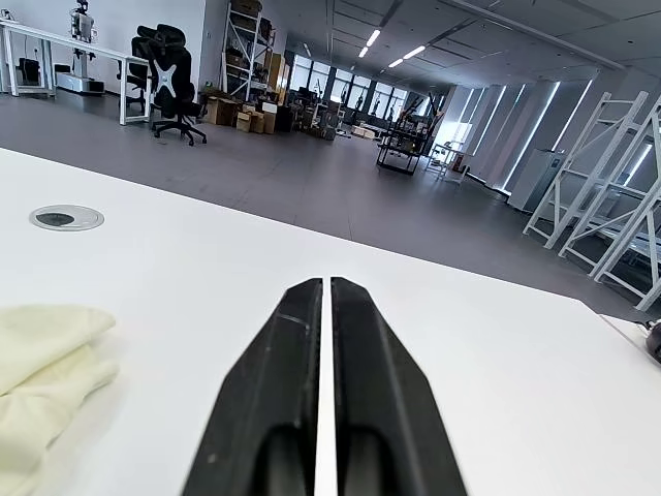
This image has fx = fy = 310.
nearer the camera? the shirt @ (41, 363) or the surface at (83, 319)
shirt @ (41, 363)
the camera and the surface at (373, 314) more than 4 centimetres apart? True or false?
true
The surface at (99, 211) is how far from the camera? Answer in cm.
34.1
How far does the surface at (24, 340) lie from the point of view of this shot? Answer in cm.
17.8
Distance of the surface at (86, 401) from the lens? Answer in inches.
6.5
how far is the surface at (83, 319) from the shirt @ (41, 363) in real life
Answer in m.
0.036
